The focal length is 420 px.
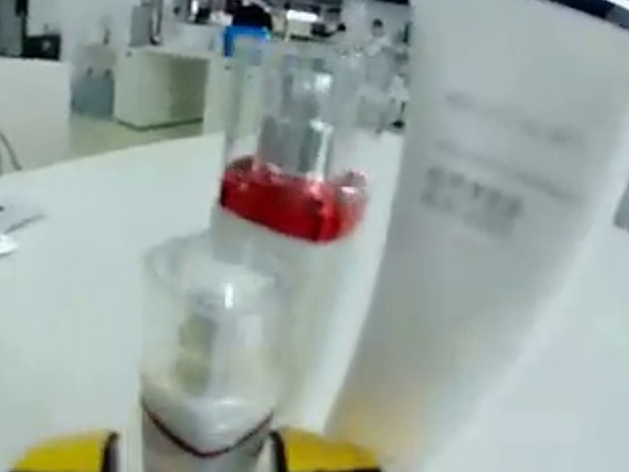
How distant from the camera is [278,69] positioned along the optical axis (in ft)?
0.34

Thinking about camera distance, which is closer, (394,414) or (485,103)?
(485,103)

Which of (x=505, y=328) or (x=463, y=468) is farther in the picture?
(x=463, y=468)

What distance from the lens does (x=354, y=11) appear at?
500.5cm

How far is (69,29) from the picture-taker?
3.12 meters

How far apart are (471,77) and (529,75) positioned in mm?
13

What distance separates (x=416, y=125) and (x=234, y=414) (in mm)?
76

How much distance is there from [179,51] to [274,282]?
3.42m

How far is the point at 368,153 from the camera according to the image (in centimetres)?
78.5

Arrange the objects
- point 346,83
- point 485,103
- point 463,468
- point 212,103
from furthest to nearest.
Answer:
point 212,103 > point 463,468 > point 346,83 > point 485,103

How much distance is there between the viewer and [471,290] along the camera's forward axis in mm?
91

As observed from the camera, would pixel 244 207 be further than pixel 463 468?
No

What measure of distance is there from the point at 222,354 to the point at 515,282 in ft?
0.21

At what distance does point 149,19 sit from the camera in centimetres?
319.6

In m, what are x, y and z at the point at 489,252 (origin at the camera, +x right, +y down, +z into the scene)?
(0.039, 0.003, 0.088)

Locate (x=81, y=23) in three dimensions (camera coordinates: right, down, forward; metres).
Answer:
(-2.061, -2.087, 3.181)

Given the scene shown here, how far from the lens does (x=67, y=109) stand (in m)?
1.78

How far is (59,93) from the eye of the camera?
1.71m

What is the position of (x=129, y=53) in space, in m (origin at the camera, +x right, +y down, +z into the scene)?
(-1.439, -1.548, 3.011)

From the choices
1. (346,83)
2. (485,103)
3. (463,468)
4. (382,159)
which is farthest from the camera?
(382,159)

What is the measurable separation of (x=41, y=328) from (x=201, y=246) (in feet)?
0.61

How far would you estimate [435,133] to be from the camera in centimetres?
8.9

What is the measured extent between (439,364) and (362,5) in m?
5.78
